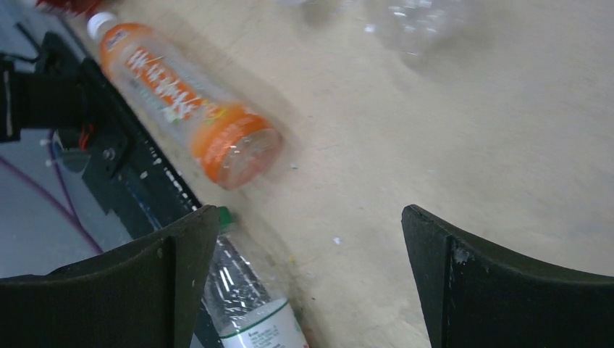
<question>Which direction word would guide someone correctly about where the white cap seen at column 103, row 17 is relative to the bottle seen at column 231, row 139, right or left?</question>
<answer>Left.</answer>
<question>With image x growing to the right, if the target is the white cap seen at column 103, row 17 and the gripper is at the bottle seen at column 231, row 139, is the error (target x minus gripper x) positive or negative?</question>
<answer>Negative.</answer>
<question>After a quarter turn clockwise of the image, which of the bottle seen at column 231, row 139 or the white cap seen at column 103, row 17 lies closer to the right edge?</question>
<answer>The white cap.</answer>
<question>Reading the photo as a north-up map, which of the white cap seen at column 103, row 17 or the bottle seen at column 231, row 139 would you reach first when walking in from its northern edge?</question>
<answer>The white cap.</answer>
